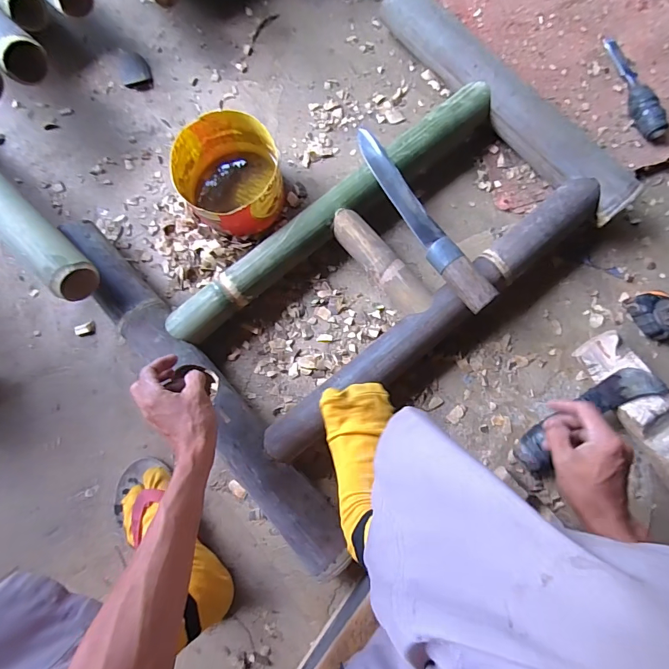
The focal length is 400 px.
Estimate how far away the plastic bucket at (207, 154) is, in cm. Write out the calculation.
Edge pixels: (228, 109), (229, 235)
True size ≈ 18.9 cm
Size in pixels = √((229 - 228)² + (235 - 109)²) = 126 px
Depth = focal length · true size / size in pixels = 400 · 18.9 / 126 = 60.0 cm
